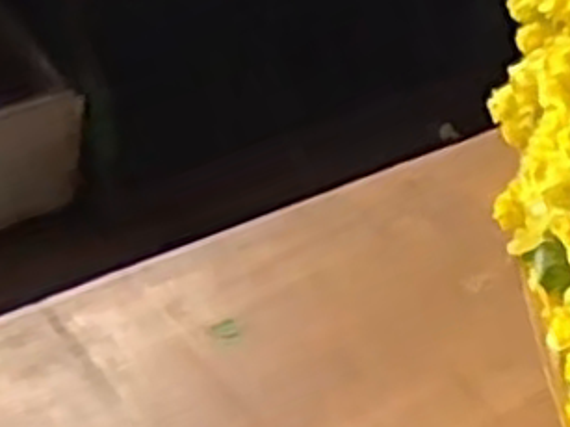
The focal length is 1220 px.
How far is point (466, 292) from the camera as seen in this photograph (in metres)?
0.945

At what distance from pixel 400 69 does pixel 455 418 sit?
1739mm

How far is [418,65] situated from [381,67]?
88 mm

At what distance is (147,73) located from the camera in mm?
2280

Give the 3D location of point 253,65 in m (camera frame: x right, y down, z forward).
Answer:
(-0.060, -0.281, 2.359)

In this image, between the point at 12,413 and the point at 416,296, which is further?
the point at 416,296

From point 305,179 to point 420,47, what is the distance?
36.9 cm

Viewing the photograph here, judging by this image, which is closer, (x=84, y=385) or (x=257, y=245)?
(x=84, y=385)

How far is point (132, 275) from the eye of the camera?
3.319 ft

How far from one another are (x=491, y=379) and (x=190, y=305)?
250 mm

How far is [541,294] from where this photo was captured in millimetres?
873

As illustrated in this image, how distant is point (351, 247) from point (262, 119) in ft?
4.565

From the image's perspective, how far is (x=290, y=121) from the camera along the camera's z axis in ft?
7.931

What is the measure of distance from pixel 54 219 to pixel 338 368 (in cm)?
146.1

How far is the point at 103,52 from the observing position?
7.351 ft

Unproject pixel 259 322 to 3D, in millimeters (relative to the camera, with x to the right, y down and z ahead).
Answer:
(-20, 84, 947)

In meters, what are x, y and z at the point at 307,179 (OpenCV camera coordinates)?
(0.045, -0.067, 2.437)

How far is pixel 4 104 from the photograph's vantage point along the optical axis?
86.31 inches

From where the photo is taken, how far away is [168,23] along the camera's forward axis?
227.5cm

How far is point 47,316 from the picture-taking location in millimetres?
957
